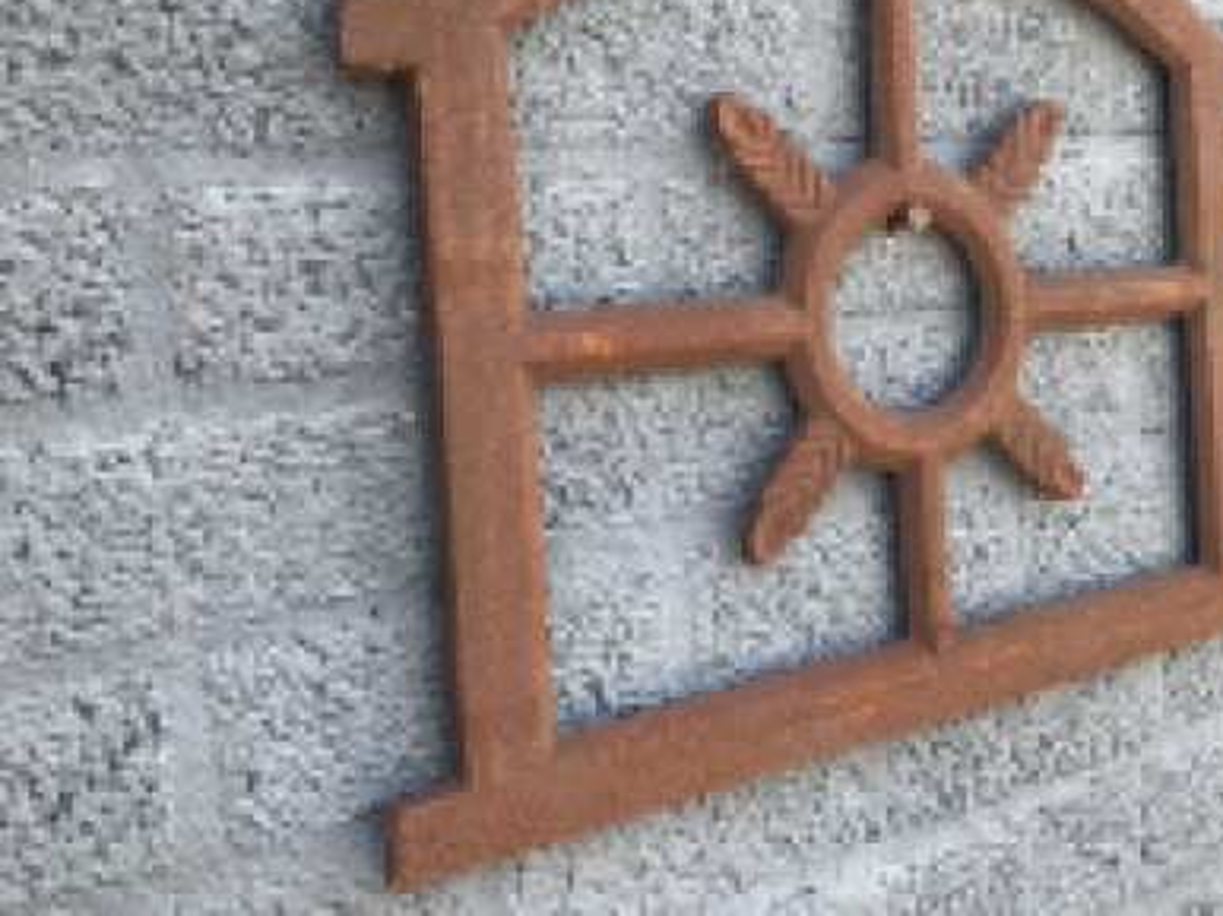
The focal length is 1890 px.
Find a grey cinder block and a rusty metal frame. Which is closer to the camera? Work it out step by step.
Grey cinder block: pixel (296, 508), depth ~ 85.0 cm
Rusty metal frame: pixel (784, 324), depth ~ 96.3 cm
Compare the depths: 85.0 < 96.3
Closer: grey cinder block
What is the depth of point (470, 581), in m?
0.870
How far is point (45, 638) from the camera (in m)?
0.794
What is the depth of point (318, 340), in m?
0.854
